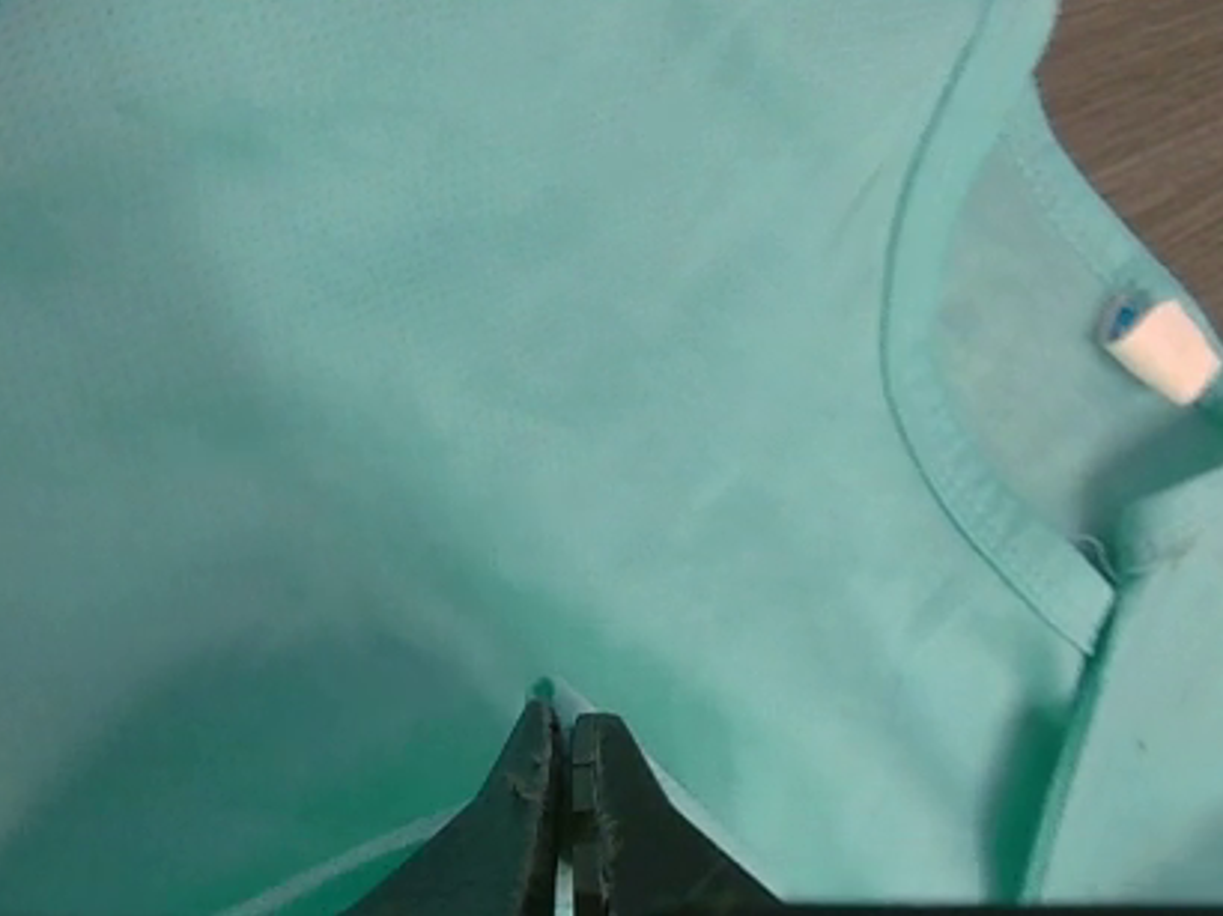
Given that the teal cloth located at (249, 320) won't move, must the white tag go left or right to reach it?
Answer:
left
i need to know: does the teal cloth located at (249, 320) go farther from the camera or closer to the camera when it's moved to the white tag?
Answer:
farther
is the white tag less than 2.9 centimetres across
Answer:
yes
